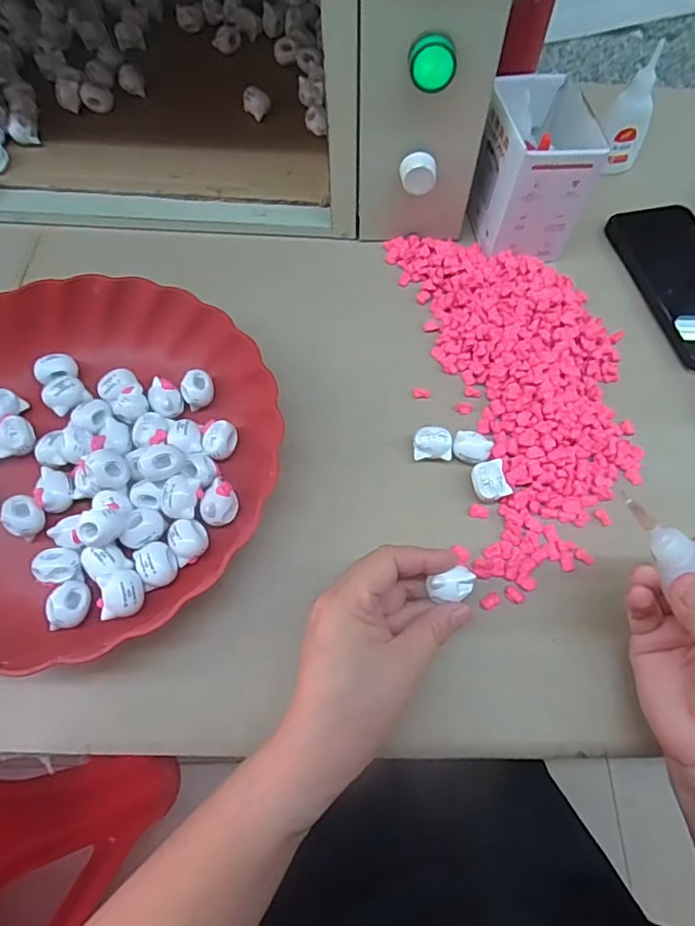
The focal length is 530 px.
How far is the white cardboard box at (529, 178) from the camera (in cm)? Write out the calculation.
Opposite edges: (560, 73), (521, 253)
Physical span ≈ 14.3 cm
Span in pixels = √((560 - 521)² + (253 - 73)²) = 184 px
Depth = focal length · physical span / span in pixels = 530 · 14.3 / 184 = 41.2 cm
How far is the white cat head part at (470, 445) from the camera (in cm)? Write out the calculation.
Opposite edges: (452, 447), (493, 447)
Physical span ≈ 2.7 cm
Span in pixels = 493 - 452 = 41 px
Depth = focal length · physical span / span in pixels = 530 · 2.7 / 41 = 34.9 cm
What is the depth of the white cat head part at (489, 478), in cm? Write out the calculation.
Opposite edges: (483, 461), (497, 501)
Physical span ≈ 2.8 cm
Span in pixels = √((497 - 483)² + (501 - 461)²) = 42 px
Depth = focal length · physical span / span in pixels = 530 · 2.8 / 42 = 35.3 cm
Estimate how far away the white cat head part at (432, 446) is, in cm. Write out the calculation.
Opposite edges: (412, 443), (453, 443)
Physical span ≈ 2.7 cm
Span in pixels = 453 - 412 = 41 px
Depth = focal length · physical span / span in pixels = 530 · 2.7 / 41 = 34.9 cm
